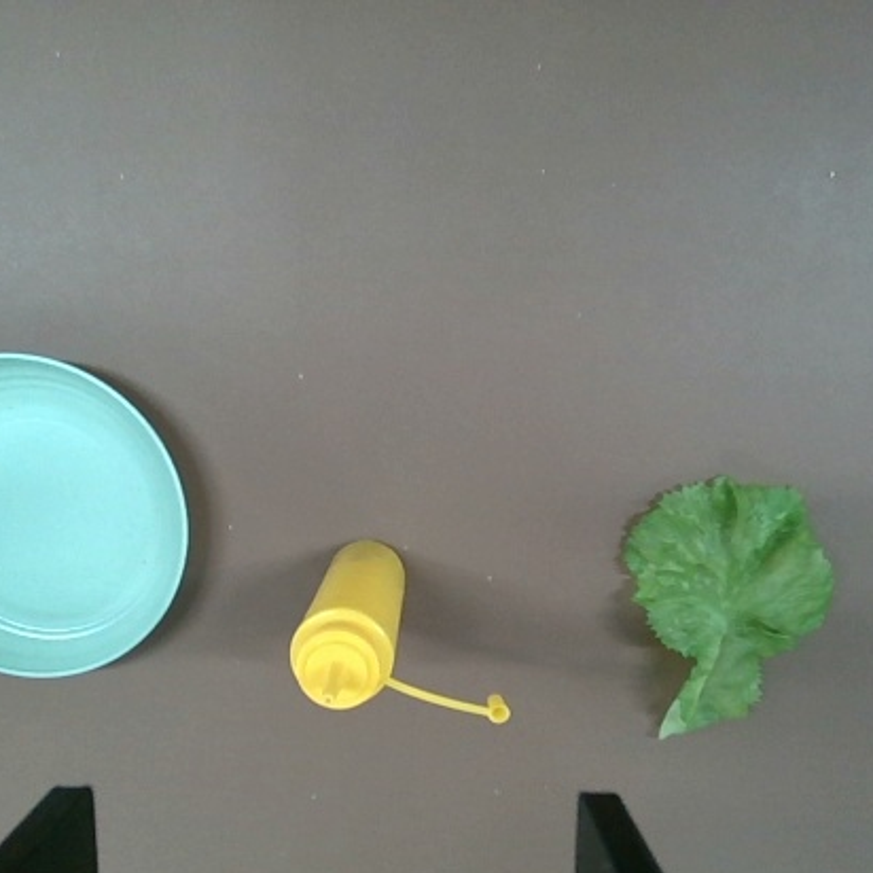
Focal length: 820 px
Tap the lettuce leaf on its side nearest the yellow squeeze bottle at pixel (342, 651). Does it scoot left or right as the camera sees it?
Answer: right
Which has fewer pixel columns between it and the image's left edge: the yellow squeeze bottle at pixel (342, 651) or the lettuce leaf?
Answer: the yellow squeeze bottle
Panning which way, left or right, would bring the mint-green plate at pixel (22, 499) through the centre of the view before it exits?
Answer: left
